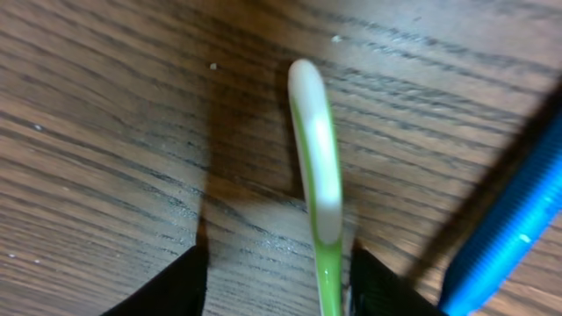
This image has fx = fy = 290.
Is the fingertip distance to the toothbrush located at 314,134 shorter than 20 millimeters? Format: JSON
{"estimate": false}

